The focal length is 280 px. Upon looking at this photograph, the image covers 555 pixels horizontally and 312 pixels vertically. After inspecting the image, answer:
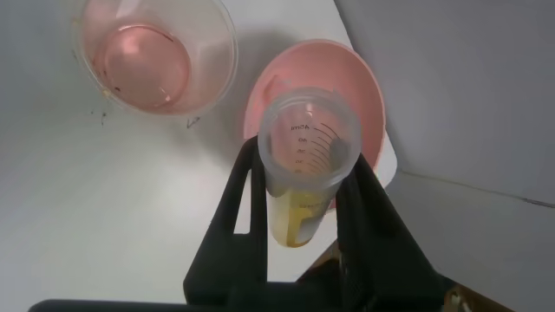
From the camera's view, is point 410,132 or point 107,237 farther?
point 410,132

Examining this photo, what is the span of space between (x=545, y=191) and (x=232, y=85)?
1.079ft

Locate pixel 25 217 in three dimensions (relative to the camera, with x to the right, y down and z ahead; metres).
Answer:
(-0.188, 0.044, 0.209)

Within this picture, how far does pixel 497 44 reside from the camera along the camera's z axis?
225 millimetres

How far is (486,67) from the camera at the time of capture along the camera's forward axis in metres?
0.243

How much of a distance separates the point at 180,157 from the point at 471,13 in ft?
0.895

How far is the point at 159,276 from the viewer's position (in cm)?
26.6

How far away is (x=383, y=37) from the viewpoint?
30.0 cm

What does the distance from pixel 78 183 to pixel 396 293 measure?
0.798 ft

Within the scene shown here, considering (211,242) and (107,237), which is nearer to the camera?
(211,242)

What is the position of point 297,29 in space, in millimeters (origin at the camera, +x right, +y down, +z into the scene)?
(23, -137, 298)

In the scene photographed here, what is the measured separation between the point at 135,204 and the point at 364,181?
21.6 centimetres

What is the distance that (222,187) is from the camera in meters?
0.283

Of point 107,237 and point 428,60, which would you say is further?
point 428,60

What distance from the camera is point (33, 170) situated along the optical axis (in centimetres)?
20.7

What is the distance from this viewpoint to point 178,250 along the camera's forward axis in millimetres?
271

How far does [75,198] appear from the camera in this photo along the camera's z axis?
22.3cm

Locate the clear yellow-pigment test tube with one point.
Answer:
(305,165)
